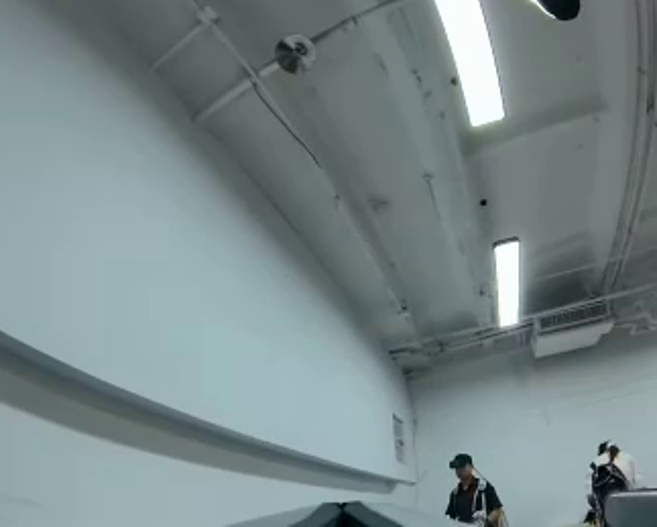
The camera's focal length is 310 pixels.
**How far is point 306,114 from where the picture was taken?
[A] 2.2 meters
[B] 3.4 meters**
[A]

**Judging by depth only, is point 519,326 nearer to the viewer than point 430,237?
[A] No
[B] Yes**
[A]

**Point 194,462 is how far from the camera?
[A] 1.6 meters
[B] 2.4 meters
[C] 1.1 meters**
[C]

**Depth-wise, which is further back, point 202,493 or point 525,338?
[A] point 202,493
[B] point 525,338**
[B]

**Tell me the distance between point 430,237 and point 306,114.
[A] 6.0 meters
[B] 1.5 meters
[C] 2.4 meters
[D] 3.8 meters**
[B]

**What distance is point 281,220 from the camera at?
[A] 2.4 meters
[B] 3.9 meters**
[A]

